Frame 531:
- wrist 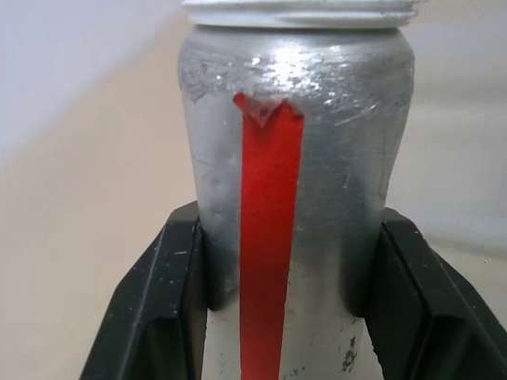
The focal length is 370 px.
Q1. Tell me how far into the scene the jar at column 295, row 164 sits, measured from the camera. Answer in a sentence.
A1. The scene depth at the jar at column 295, row 164 is 6.1 cm.

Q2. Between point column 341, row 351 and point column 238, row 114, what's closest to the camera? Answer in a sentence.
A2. In the depth comparison of point column 341, row 351 and point column 238, row 114, the closer one is point column 238, row 114.

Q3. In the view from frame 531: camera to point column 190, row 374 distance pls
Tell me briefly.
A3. Point column 190, row 374 is at a depth of 6.7 cm.

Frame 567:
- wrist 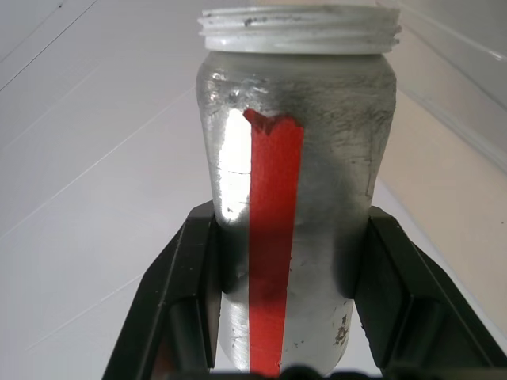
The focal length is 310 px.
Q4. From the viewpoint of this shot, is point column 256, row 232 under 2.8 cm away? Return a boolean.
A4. false

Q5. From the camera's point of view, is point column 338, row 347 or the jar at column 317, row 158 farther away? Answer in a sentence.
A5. From the camera's viewpoint, the farther of the jar at column 317, row 158 and point column 338, row 347 is point column 338, row 347.

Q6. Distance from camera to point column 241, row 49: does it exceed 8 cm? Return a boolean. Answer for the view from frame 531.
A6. false

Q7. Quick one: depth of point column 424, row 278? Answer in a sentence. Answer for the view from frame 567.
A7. From the lens, point column 424, row 278 is about 6.4 cm away.

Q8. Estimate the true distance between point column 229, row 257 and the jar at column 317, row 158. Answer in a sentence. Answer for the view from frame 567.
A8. The straight-line distance between point column 229, row 257 and the jar at column 317, row 158 is 3.5 cm.

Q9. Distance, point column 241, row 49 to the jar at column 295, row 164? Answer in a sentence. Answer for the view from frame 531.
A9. The 3D distance between point column 241, row 49 and the jar at column 295, row 164 comes to 2.1 cm.

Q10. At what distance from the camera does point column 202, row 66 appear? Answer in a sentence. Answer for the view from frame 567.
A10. Point column 202, row 66 appears at a camera distance of 6.7 cm.

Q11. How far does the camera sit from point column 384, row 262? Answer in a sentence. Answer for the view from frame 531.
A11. The z-distance from the camera to point column 384, row 262 is 7.5 cm.

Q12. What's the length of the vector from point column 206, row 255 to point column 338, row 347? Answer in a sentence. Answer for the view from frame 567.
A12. The estimated distance from point column 338, row 347 to point column 206, row 255 is 5.9 cm.

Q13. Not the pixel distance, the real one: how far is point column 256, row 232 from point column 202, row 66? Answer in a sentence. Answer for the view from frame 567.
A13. The 3D distance between point column 256, row 232 and point column 202, row 66 comes to 3.8 cm.

